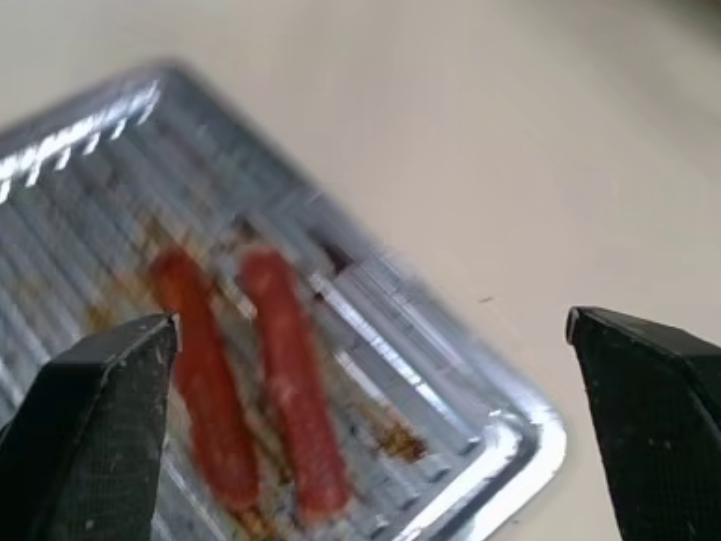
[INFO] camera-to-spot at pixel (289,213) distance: 25.2 cm
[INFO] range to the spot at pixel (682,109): 27.7 cm
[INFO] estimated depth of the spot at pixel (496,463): 20.8 cm
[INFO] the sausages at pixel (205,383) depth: 21.6 cm
